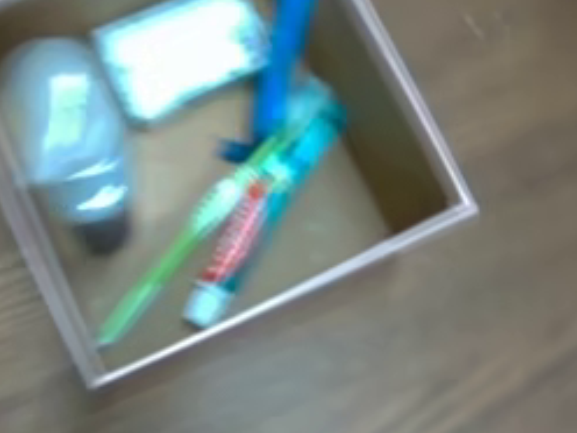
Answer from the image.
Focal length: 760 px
Q: Distance of the green toothbrush located at (159, 282) from the lens, in cm? Number only.
A: 43.0
Q: What's the depth to the tube located at (247, 222), in cm? Number only.
A: 42.3
Q: What distance separates the white-green packet located at (180, 50) from point (343, 392), in cm? Number only.
A: 21.6
Q: Point (571, 173) — depth, in cm? Number only.
A: 48.9
Q: Please compute the straight-line distance between the green toothbrush located at (159, 282) and point (233, 382). In cm, please. Number only.
A: 7.1
